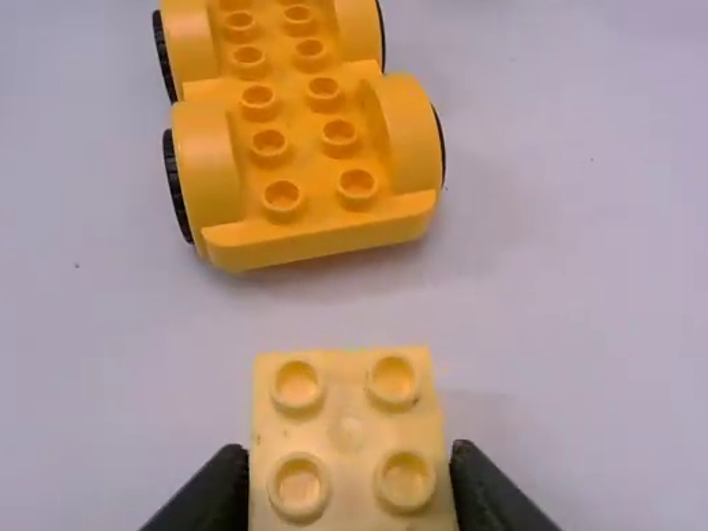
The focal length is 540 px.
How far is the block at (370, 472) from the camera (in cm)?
8.5
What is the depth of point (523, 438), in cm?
10.8
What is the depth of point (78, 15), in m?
0.185
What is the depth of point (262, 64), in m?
0.133
